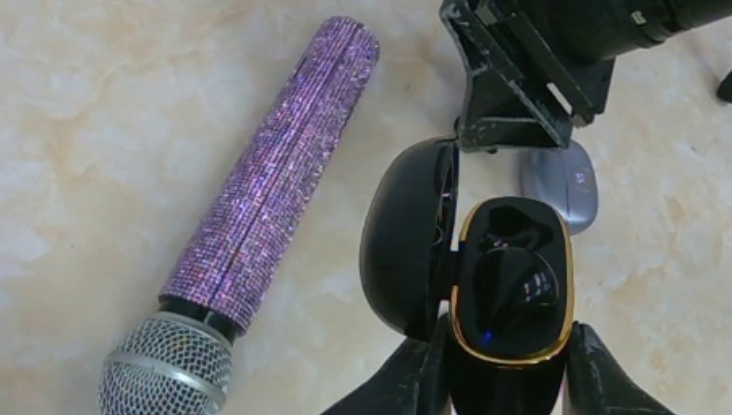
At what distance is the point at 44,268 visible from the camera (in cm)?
34.7

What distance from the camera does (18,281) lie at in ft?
1.12

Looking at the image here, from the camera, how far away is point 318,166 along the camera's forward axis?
36.8 cm

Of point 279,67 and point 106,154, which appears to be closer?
point 106,154

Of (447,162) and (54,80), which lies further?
(54,80)

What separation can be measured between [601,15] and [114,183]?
0.808 feet

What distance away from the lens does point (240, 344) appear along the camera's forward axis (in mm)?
355

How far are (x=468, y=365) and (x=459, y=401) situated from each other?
0.038 ft

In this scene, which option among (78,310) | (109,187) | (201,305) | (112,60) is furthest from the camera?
(112,60)

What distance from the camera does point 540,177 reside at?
1.348 ft

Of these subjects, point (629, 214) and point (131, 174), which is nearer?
point (131, 174)

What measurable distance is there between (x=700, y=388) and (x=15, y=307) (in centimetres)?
37.8

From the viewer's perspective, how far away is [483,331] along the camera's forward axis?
0.12 m

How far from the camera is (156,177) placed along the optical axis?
1.235 ft

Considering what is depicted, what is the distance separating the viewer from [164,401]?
0.29m

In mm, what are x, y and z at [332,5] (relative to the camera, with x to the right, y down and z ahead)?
(-18, -122, 445)

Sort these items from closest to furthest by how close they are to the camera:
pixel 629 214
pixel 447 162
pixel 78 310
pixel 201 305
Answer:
pixel 447 162
pixel 201 305
pixel 78 310
pixel 629 214

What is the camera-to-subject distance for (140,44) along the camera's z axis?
402 mm

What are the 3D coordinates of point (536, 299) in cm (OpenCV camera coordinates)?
(3.0, 1.6, 11.8)

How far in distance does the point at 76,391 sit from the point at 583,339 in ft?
0.89

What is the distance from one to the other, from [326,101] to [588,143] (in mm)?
190

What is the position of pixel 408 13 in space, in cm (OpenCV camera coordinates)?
(2.9, -12.4, 46.0)
